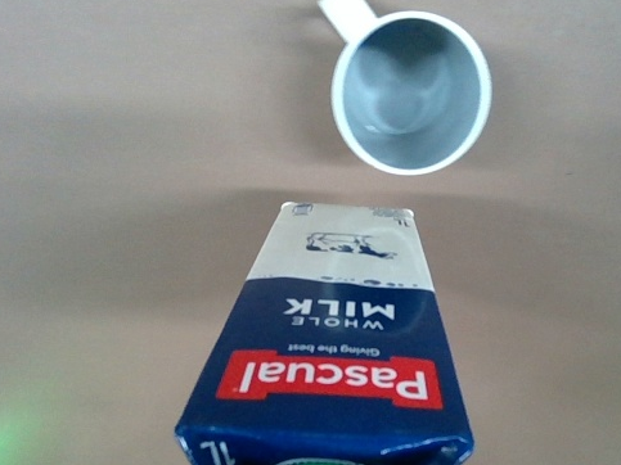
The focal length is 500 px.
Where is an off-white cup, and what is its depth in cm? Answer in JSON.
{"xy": [412, 90], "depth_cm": 35.2}
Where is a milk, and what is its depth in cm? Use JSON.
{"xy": [332, 397], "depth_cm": 11.7}
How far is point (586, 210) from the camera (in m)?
0.391
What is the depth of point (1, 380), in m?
0.464
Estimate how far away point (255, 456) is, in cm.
10.9
